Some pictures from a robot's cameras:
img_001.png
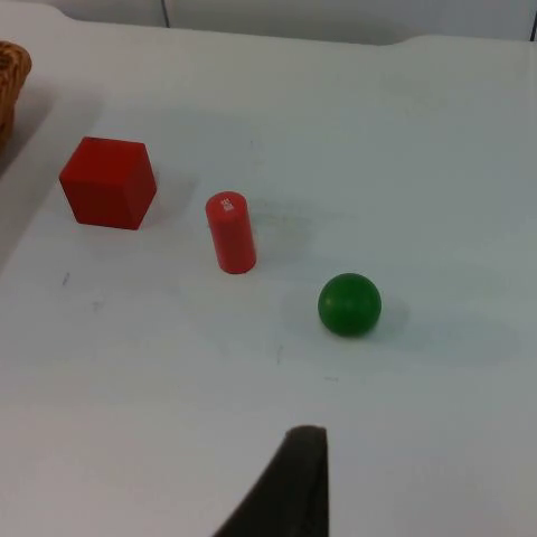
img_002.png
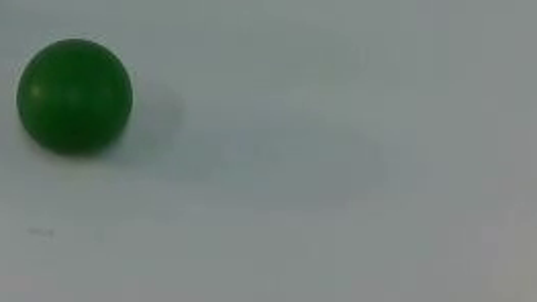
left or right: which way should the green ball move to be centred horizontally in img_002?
right
